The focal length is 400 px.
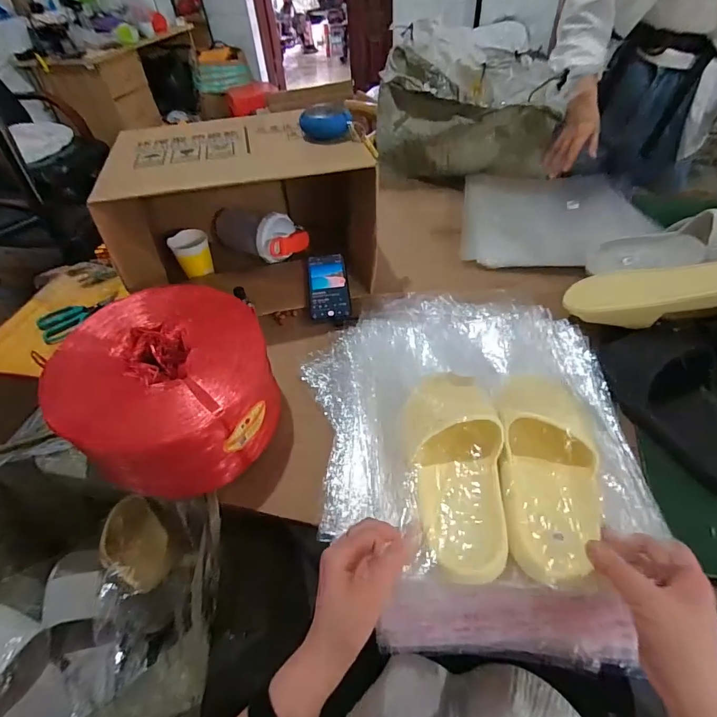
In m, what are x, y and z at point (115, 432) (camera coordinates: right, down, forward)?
(-0.313, 0.096, 0.517)

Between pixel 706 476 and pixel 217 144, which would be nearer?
pixel 706 476

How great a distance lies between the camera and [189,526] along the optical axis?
1.673 feet

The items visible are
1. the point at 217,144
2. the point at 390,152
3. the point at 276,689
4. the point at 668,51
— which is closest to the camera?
the point at 276,689

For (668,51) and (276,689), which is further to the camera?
(668,51)

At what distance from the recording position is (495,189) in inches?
39.64

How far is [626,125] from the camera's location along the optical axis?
97.6cm

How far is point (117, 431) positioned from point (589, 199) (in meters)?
1.079

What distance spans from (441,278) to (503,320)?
0.245 m

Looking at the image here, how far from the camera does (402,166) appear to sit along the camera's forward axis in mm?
1157

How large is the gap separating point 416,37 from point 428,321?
227.5cm

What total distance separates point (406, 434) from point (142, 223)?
568 mm

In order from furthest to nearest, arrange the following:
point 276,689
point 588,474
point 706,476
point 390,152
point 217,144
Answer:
point 390,152, point 217,144, point 706,476, point 588,474, point 276,689

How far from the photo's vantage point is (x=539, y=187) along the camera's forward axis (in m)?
1.014

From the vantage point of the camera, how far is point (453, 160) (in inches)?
42.69

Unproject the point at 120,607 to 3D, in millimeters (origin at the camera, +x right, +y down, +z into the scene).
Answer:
(-321, 337, 543)

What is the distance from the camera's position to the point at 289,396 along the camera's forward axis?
61.1cm

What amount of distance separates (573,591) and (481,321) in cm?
38.3

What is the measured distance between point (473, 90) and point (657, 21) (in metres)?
1.687

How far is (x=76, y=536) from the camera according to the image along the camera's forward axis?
2.511 feet

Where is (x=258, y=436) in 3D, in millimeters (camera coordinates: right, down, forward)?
(-132, 104, 532)

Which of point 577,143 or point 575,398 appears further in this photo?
point 577,143

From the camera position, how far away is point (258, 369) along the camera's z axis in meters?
0.515
